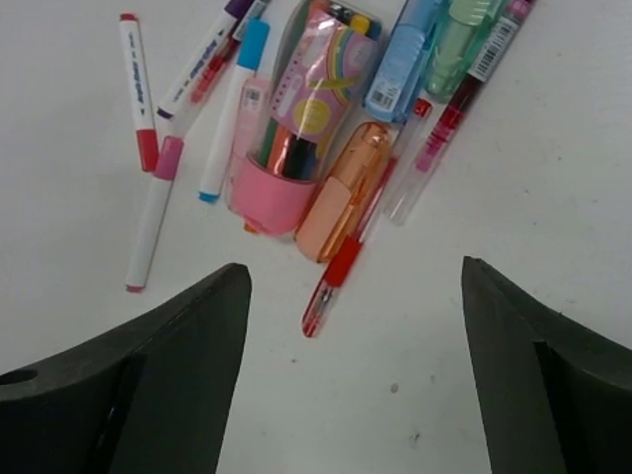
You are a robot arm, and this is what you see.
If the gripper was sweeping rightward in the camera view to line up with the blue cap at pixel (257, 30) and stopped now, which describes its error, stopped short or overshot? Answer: overshot
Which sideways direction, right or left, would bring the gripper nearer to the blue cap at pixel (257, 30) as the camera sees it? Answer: left
